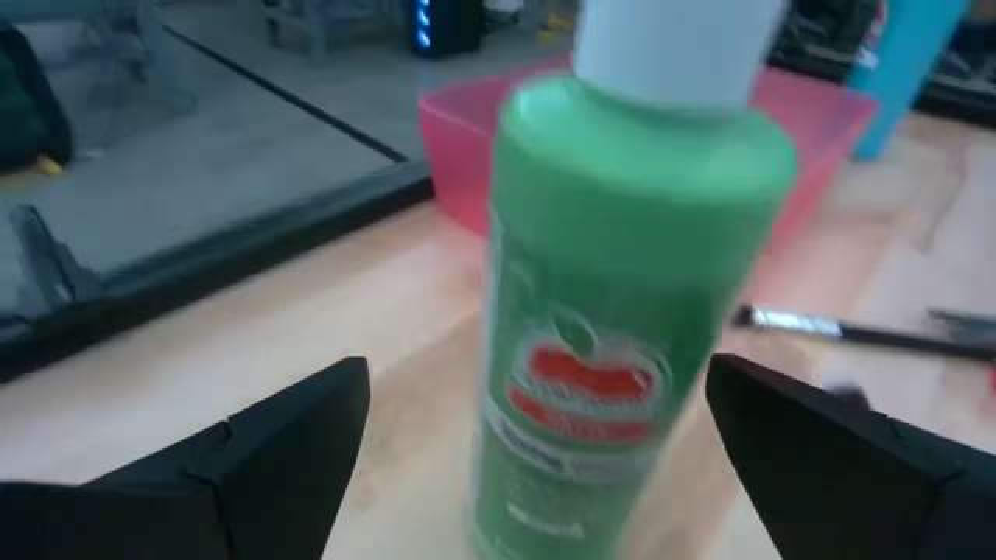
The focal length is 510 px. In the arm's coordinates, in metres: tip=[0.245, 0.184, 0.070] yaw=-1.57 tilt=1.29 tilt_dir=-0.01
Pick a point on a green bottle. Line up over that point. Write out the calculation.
Green bottle: pixel (645, 165)
Spot straight below the gripper: (547, 373)
Error right in the picture ≈ 0.007 m
Error up in the picture ≈ -0.011 m, after correcting for the viewing angle (in raw pixels, the point is above the landing spot)
Picture right, in the arm's axes = (cos(yaw), sin(yaw)) = (cos(-1.57), sin(-1.57)) = (0.001, -1.000)
Picture up, in the arm's axes = (-sin(yaw), cos(yaw)) = (1.000, 0.001)
Move = error right × picture right + error up × picture up = 0.007 × (0.001, -1.000) + (-0.011) × (1.000, 0.001) = (-0.011, -0.007) m
Target = tip + move = (0.245, 0.184) + (-0.011, -0.007) = (0.234, 0.177) m
Distance to move = √((-0.011)² + (-0.007)²) = 0.013 m
Lined up before the move (within 0.02 m)? 0.013 < 0.02, so yes
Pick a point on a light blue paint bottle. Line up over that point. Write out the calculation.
Light blue paint bottle: pixel (914, 25)
Spot straight below the gripper: (547, 373)
Error right in the picture ≈ 0.289 m
Error up in the picture ≈ 0.330 m
Picture right, in the arm's axes = (cos(yaw), sin(yaw)) = (cos(-1.57), sin(-1.57)) = (0.001, -1.000)
Picture up, in the arm's axes = (-sin(yaw), cos(yaw)) = (1.000, 0.001)
Move = error right × picture right + error up × picture up = 0.289 × (0.001, -1.000) + 0.330 × (1.000, 0.001) = (0.330, -0.289) m
Target = tip + move = (0.245, 0.184) + (0.330, -0.289) = (0.575, -0.105) m
Distance to move = √(0.330² + (-0.289)²) = 0.439 m
Lined up before the move (within 0.02 m)? 0.439 ≥ 0.02, so no
